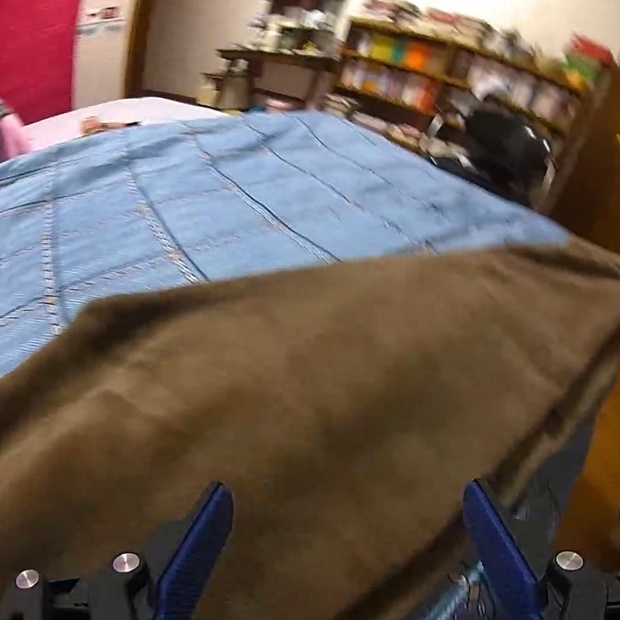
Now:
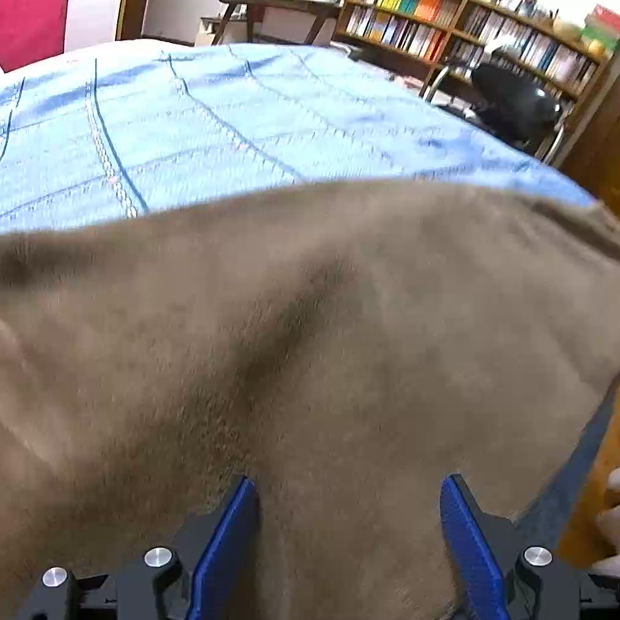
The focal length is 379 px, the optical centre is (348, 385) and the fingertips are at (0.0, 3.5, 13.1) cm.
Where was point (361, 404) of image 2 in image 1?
[398, 429]
